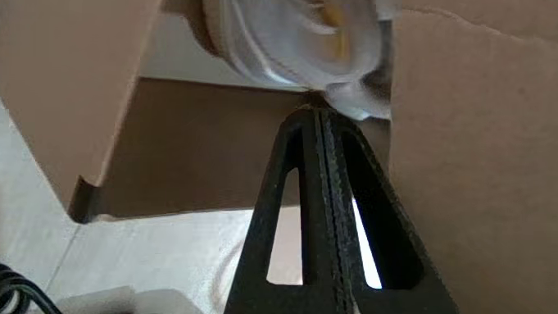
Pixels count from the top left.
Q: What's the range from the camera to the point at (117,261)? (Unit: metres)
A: About 0.428 metres
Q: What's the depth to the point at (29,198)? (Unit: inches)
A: About 13.2 inches
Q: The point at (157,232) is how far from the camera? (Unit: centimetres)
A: About 44.2 centimetres
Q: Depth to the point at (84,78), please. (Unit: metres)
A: About 0.189 metres
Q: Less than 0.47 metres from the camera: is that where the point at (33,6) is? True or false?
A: True
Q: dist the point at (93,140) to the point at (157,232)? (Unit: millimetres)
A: About 270 millimetres
